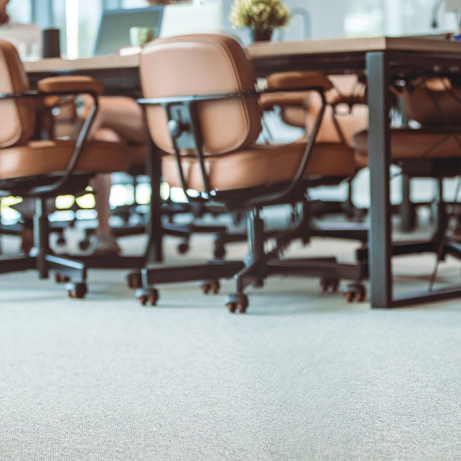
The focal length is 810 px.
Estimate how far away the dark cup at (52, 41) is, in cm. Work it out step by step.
Endpoints: (51, 27), (51, 58)
Actual span ≈ 12.9 cm
Span in the image = 58 - 27 = 31 px
Depth = focal length × actual span / span in the image = 810 × 12.9 / 31 = 337.1 cm
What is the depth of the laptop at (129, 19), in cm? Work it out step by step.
Endpoints: (94, 54), (163, 6)
Actual span ≈ 39.5 cm
Span in the image = √((163 - 94)² + (54 - 6)²) = 84 px
Depth = focal length × actual span / span in the image = 810 × 39.5 / 84 = 380.9 cm
